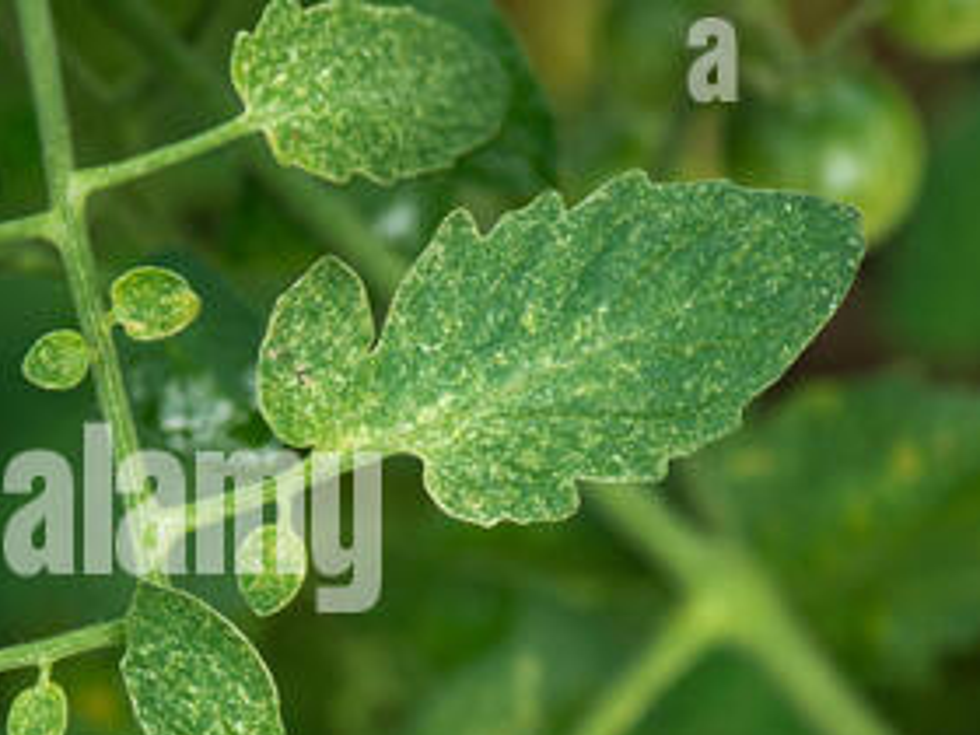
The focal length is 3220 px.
Query: check: width of the green leaf near (561,341) < 2.5 inches? Answer yes or no.
Result: Yes
Query: distance camera the green leaf near (561,341)
Round it.
Result: That's 13 inches.
Query: What is the direct line distance between the green leaf near (561,341) and the green stem near (610,726)? Round it.
Result: Around 6 inches, point to point.
